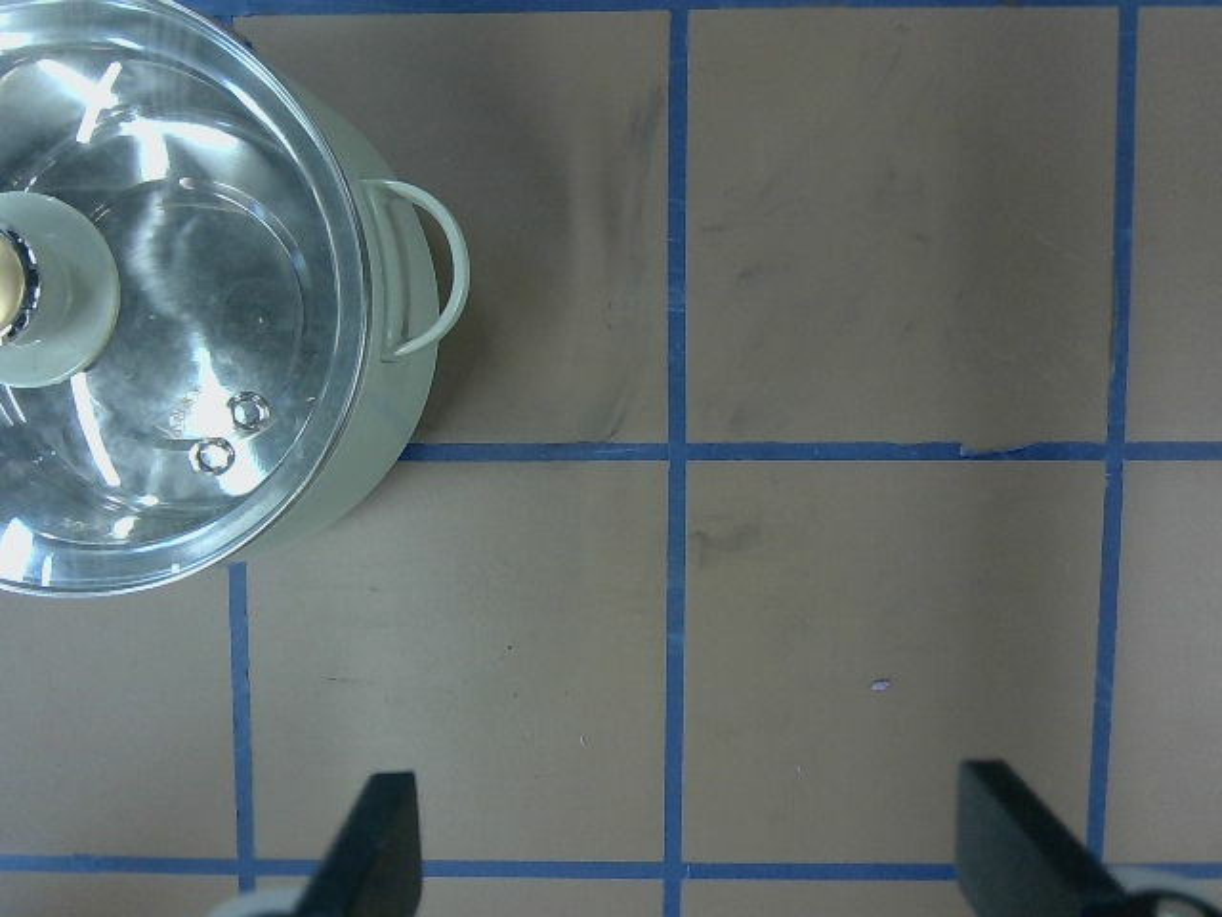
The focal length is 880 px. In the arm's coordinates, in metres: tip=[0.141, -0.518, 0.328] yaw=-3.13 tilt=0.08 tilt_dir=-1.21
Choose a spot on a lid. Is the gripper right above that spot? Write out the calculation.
Lid: at (184, 268)
Going straight down, the gripper lands at: (655, 551)
Error right in the image ≈ -0.219 m
Error up in the image ≈ 0.145 m
Image right, in the arm's axes = (cos(yaw), sin(yaw)) = (cos(-3.13), sin(-3.13)) = (-1.000, -0.012)
Image up, in the arm's axes = (-sin(yaw), cos(yaw)) = (0.012, -1.000)
Move = error right × image right + error up × image up = -0.219 × (-1.000, -0.012) + 0.145 × (0.012, -1.000) = (0.221, -0.142) m
New position = tip + move = (0.141, -0.518) + (0.221, -0.142) = (0.362, -0.660) m
Length of the move = √(0.221² + (-0.142)²) = 0.263 m
Lined up (within 0.02 m)? 0.263 ≥ 0.02, so no
